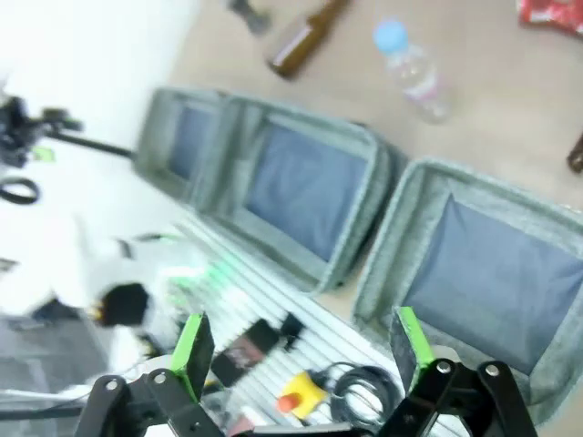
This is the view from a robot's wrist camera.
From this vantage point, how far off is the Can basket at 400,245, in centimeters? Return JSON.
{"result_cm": 41}

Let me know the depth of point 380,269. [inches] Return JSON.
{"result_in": 15}

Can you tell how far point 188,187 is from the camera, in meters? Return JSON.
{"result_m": 0.73}

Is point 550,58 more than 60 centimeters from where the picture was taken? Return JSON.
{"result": false}

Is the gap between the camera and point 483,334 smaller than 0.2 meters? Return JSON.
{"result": false}

